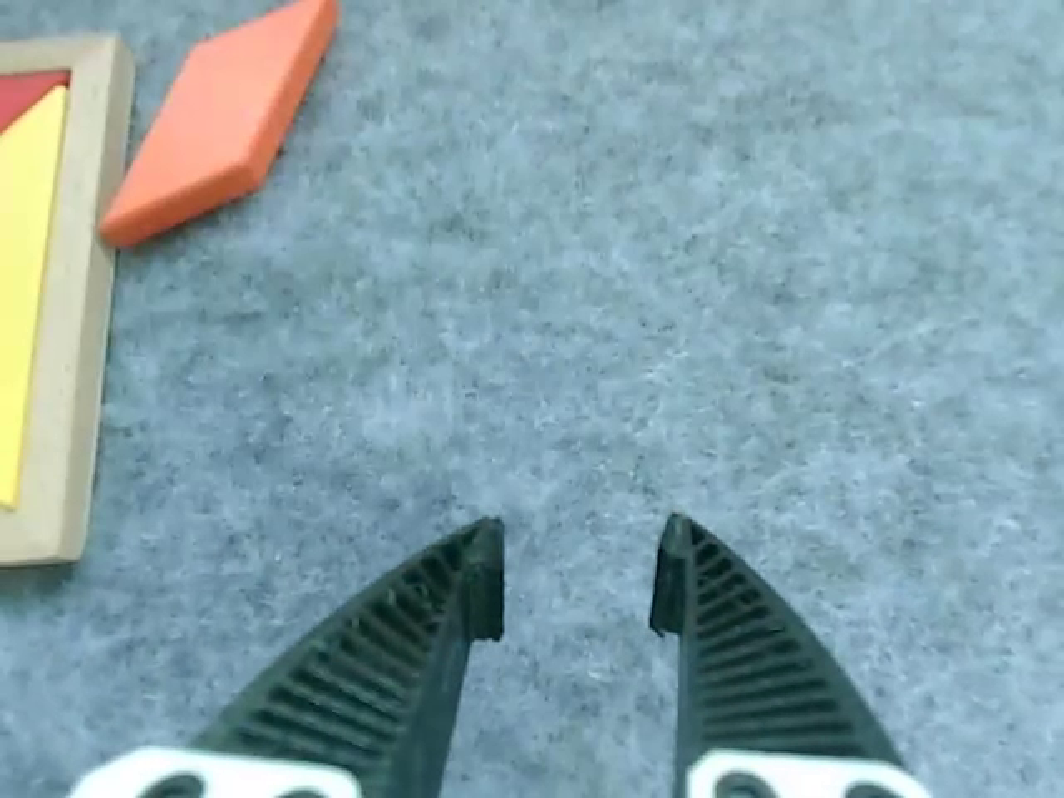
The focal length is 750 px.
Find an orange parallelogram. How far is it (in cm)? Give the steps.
Pixel: (221, 113)
Edge pixels: (168, 94), (278, 149)
Size in the image = sqrt((278 - 168)^2 + (149 - 94)^2) = 123 px
Physical size ≈ 2.8 cm
Distance from the camera = focal length * physical size / size in the image = 750 * 2.8 / 123 = 17.1 cm
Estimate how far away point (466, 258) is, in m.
0.16
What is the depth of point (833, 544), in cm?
14.4
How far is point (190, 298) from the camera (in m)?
0.16
